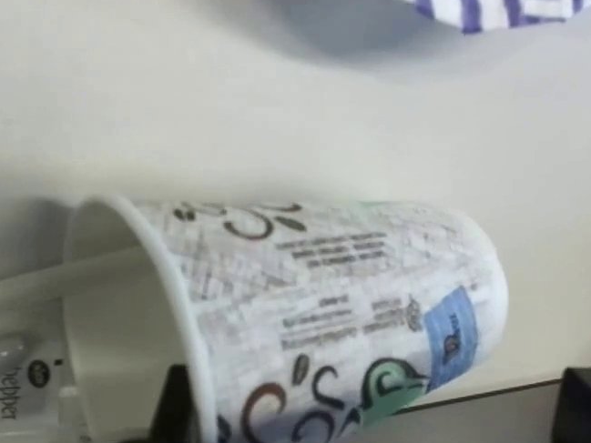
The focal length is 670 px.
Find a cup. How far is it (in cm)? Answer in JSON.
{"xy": [321, 305], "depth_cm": 14.4}
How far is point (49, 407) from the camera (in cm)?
23.0
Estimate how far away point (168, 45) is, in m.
0.170
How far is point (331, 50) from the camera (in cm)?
18.8
